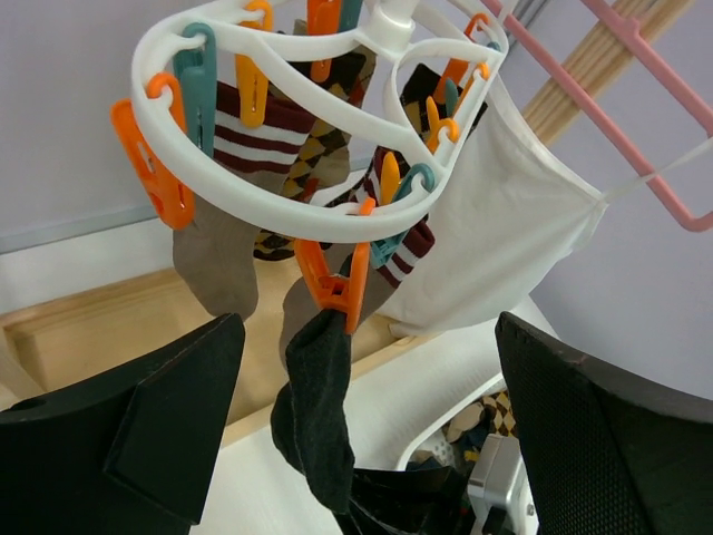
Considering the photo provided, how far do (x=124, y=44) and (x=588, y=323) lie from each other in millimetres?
856

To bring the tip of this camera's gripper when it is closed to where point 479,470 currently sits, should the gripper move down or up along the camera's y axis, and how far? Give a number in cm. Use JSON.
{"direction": "down", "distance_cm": 9.5}

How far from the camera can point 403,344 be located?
25.43 inches

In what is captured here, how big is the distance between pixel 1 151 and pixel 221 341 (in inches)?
20.45

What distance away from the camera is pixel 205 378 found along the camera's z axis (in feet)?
0.382

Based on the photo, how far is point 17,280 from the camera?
21.61 inches

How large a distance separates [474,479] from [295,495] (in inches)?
14.74

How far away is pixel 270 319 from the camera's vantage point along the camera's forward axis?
640 mm

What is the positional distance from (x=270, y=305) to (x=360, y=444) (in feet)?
0.775

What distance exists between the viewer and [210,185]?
135mm

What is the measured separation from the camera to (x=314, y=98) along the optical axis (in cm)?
17.5

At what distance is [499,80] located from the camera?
468 mm

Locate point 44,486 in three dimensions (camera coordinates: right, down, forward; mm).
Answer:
(-46, 31, 62)

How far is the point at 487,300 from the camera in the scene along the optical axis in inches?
21.48

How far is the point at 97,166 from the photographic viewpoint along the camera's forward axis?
22.08 inches

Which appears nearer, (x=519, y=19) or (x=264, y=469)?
(x=264, y=469)

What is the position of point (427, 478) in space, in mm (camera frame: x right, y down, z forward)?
(44, 143, 294)

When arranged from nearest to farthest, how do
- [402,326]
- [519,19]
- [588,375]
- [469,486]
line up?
[588,375]
[469,486]
[402,326]
[519,19]

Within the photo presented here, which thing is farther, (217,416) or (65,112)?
(65,112)

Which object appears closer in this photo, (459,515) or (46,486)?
(46,486)

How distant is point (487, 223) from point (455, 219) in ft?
0.158

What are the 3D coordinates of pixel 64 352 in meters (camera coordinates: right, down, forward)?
(-0.362, 0.103, 0.523)

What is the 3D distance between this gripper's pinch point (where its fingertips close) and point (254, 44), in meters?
0.122

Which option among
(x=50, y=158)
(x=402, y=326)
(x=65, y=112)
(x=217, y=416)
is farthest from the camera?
(x=402, y=326)

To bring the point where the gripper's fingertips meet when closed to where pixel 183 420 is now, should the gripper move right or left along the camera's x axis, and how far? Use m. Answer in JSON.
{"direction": "left", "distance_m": 0.044}

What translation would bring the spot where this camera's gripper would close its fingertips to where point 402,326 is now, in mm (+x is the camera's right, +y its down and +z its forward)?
(62, 71, 532)

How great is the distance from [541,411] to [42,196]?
0.652 meters
